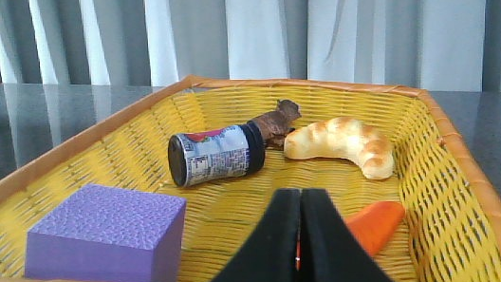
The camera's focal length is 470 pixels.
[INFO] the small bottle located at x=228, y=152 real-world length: 8.5 cm
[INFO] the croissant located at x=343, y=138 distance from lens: 46.4 cm
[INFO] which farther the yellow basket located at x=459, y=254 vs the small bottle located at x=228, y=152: the small bottle
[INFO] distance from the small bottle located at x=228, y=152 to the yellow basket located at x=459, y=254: 21.6 cm
